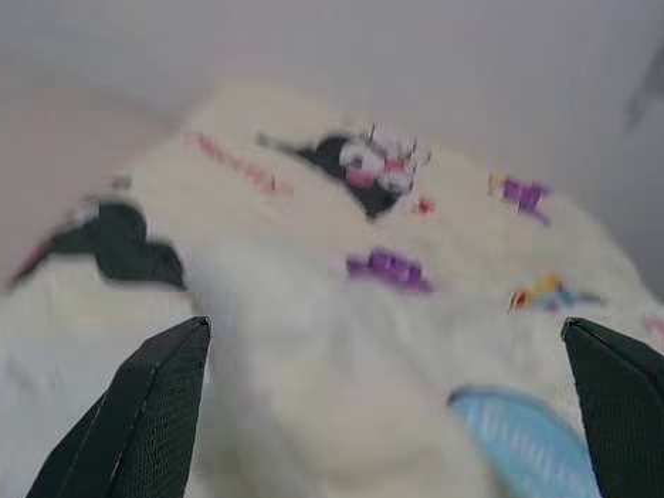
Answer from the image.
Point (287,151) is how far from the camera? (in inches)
29.1in

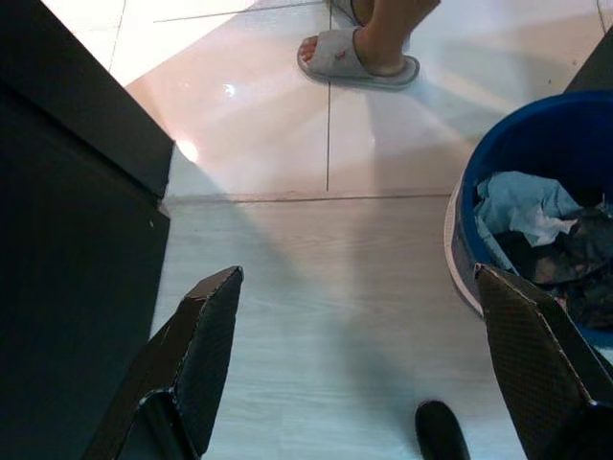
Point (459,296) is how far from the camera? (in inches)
25.1in

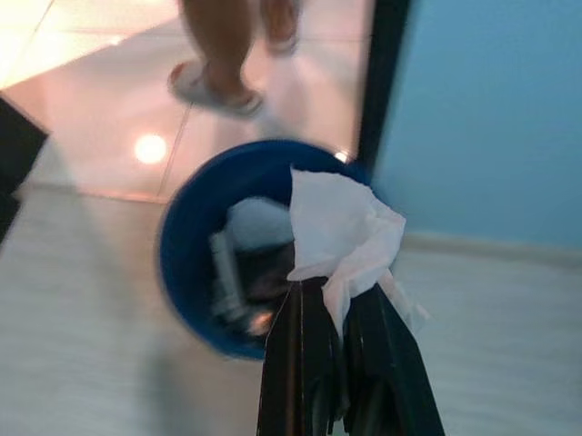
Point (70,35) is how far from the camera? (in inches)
40.2in

